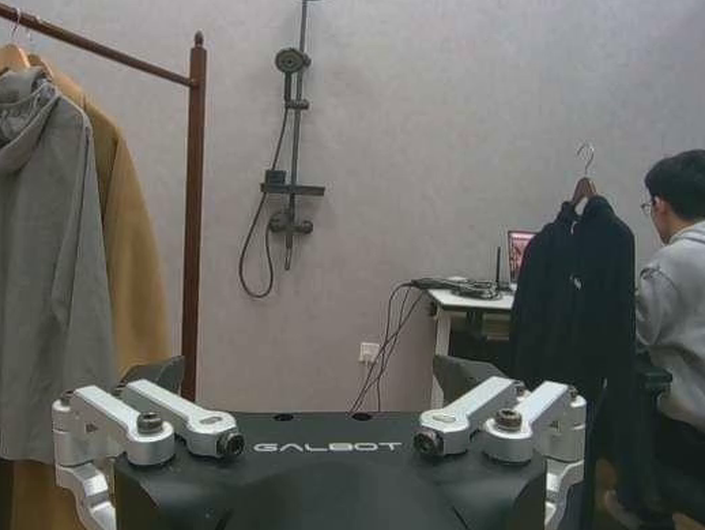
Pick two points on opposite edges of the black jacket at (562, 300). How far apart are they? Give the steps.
Actual span ~ 31.5 cm
Edges: (515, 300), (633, 300)
Apparent span = 633 - 515 = 118 px
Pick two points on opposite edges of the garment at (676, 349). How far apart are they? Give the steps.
Actual span ~ 46.2 cm
Edges: (676, 235), (676, 418)
Apparent span = 418 - 235 = 183 px
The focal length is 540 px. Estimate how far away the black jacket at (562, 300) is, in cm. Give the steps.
Depth = focal length * actual span / apparent span = 540 * 31.5 / 118 = 144.2 cm
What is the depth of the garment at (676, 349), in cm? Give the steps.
Depth = focal length * actual span / apparent span = 540 * 46.2 / 183 = 136.3 cm
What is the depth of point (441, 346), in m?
2.171
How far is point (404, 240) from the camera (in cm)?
236.9
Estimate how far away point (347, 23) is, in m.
2.288
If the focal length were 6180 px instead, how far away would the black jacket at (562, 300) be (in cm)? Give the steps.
Depth = focal length * actual span / apparent span = 6180 * 31.5 / 118 = 1649.7 cm
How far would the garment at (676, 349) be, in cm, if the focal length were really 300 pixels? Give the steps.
Depth = focal length * actual span / apparent span = 300 * 46.2 / 183 = 75.7 cm
